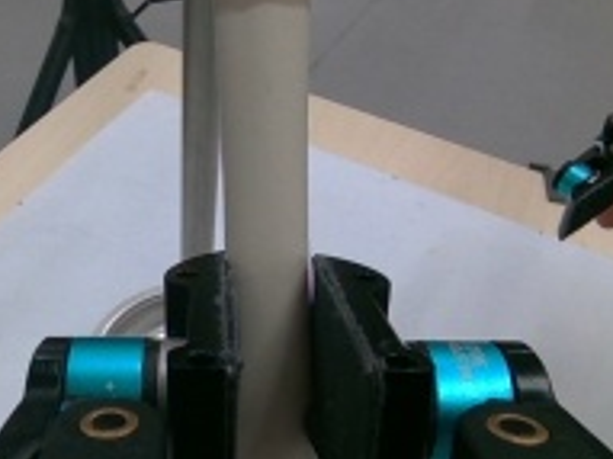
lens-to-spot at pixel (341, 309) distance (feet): 0.3
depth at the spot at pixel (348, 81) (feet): 6.2
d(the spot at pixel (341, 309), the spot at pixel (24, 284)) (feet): 1.5
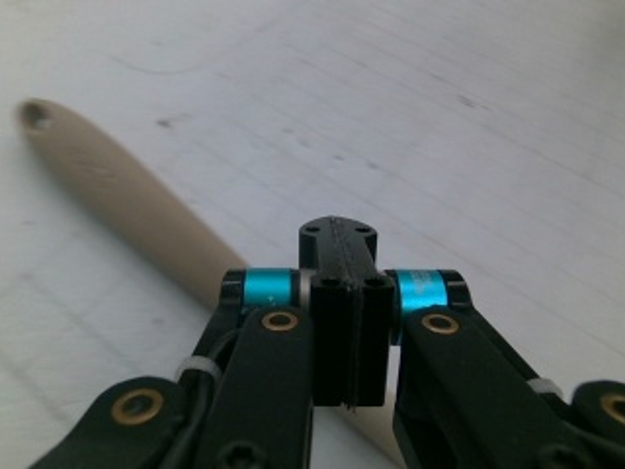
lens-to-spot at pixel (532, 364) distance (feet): 0.5
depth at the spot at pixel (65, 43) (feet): 0.6
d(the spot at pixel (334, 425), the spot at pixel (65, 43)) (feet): 0.7
